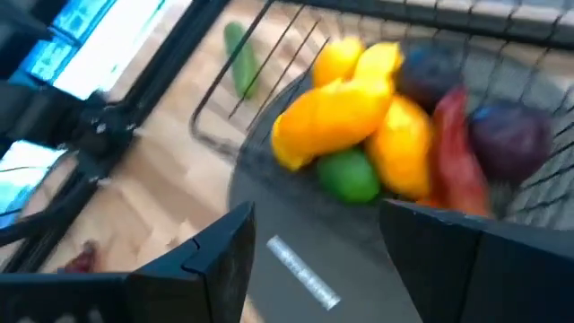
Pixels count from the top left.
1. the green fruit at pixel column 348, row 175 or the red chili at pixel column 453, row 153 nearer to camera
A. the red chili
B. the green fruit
A
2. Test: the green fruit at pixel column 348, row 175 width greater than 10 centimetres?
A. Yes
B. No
B
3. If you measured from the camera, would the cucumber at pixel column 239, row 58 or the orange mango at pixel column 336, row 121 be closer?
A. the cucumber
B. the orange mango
B
